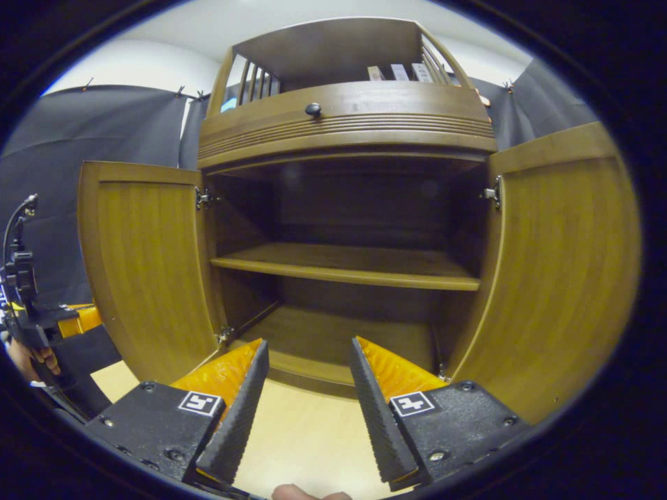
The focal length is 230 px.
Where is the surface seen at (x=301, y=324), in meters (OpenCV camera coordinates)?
(-0.099, 0.271, 0.670)

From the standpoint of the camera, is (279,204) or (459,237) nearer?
(459,237)

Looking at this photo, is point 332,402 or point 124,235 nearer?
point 124,235

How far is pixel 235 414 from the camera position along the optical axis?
5.8cm

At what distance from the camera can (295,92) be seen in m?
0.30

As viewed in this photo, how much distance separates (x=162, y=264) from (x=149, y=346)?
0.20 meters

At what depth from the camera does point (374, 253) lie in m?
0.50

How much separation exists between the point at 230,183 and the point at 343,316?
58.0cm

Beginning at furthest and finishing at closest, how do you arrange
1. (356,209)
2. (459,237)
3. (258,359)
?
(356,209)
(459,237)
(258,359)

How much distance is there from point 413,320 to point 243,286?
547 mm

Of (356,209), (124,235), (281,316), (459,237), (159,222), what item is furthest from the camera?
(281,316)

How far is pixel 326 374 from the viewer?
0.44 meters

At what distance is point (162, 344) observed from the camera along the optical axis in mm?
315

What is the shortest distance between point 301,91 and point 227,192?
30.1cm

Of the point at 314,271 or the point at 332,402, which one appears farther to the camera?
the point at 332,402

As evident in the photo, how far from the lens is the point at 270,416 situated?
37.8cm

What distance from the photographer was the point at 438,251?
0.52 m

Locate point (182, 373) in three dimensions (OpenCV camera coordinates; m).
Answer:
(-0.344, 0.330, 0.353)

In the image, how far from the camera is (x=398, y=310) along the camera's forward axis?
683 mm

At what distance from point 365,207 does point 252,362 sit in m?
0.56

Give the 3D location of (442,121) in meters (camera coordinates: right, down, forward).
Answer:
(0.168, -0.213, 0.248)

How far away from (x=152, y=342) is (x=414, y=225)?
2.308ft

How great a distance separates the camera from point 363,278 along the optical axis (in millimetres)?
345
